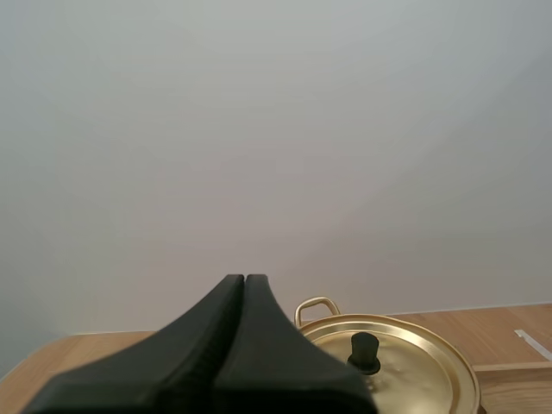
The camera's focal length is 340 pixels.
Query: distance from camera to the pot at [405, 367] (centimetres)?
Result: 28.2 cm
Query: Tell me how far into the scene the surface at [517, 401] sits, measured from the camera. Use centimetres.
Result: 31.6 cm
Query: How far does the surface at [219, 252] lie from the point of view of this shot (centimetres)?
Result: 47.3 cm
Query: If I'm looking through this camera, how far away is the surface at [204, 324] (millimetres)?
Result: 80 mm
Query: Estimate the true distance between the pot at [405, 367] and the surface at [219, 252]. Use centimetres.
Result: 28.1 cm
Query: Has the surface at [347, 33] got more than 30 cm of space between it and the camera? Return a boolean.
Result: True
